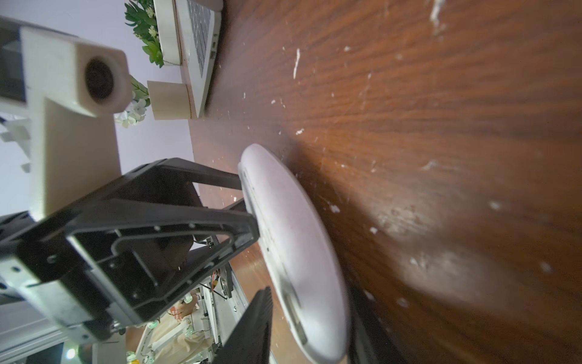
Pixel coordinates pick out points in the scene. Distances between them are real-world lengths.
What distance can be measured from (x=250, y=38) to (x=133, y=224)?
0.13 meters

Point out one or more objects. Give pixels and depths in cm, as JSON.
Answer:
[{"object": "mouse", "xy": [289, 220], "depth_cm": 8.8}]

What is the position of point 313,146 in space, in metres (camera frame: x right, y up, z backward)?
(0.007, 0.017, -0.101)

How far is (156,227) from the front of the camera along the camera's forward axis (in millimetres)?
112

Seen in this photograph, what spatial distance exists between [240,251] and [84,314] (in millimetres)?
86

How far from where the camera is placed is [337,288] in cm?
7.6

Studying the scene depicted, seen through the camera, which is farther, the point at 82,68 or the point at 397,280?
the point at 82,68

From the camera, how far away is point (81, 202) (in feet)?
0.37

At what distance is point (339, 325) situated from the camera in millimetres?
72

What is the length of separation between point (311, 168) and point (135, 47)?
0.74 m

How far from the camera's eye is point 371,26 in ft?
0.21

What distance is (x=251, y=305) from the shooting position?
0.08m

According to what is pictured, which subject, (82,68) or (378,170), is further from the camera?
(82,68)

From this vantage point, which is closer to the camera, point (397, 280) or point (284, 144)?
point (397, 280)

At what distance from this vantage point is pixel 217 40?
0.633 feet

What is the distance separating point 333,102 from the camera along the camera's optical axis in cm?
8.5

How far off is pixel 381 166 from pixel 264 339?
77mm

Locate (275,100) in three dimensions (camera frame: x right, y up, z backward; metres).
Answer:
(-0.015, 0.048, -0.126)
